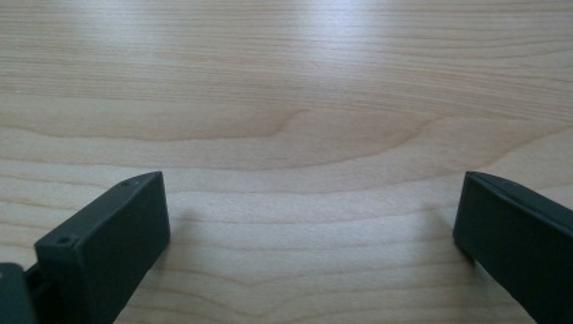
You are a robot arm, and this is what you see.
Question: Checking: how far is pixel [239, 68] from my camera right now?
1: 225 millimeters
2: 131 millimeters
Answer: 2: 131 millimeters

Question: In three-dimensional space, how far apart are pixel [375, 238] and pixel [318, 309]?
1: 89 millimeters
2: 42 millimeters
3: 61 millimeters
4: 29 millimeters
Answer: 4: 29 millimeters

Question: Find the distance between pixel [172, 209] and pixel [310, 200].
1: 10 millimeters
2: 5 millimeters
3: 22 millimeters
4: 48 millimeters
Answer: 4: 48 millimeters

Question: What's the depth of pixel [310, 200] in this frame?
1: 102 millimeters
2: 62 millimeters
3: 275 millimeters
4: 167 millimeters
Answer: 1: 102 millimeters

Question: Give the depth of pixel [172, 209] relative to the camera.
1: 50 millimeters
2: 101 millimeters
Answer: 2: 101 millimeters

